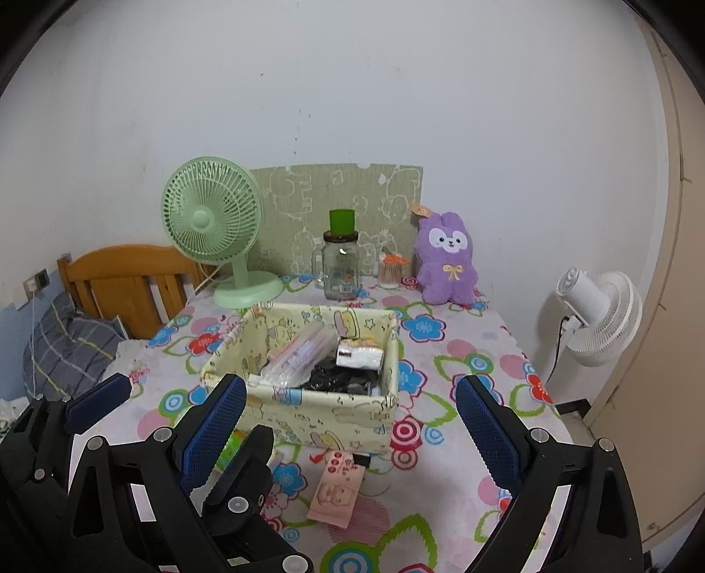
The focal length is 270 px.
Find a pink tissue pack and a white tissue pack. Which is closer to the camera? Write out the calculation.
Pink tissue pack: at (336, 492), depth: about 21.4 cm
White tissue pack: at (359, 355), depth: about 28.8 cm
Comparison: 21.4 < 28.8
Answer: pink tissue pack
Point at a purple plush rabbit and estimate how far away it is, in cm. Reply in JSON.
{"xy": [444, 264], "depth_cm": 53.9}
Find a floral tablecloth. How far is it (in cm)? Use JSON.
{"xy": [462, 352], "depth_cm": 41.3}
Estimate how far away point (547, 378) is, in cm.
68.9
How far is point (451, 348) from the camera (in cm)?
42.5
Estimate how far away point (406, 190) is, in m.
0.595
